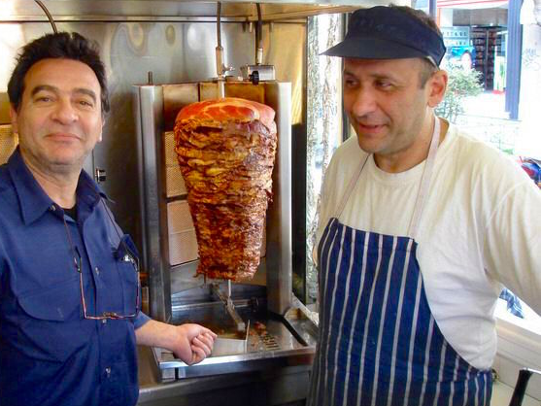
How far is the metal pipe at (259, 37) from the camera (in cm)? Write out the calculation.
Endpoints: (259, 3), (259, 65)
True span ≈ 23.2 cm
Span in pixels = 65 - 3 = 62 px
Focal length ≈ 640 px
Distance = focal length * true span / span in pixels = 640 * 23.2 / 62 = 239.5 cm
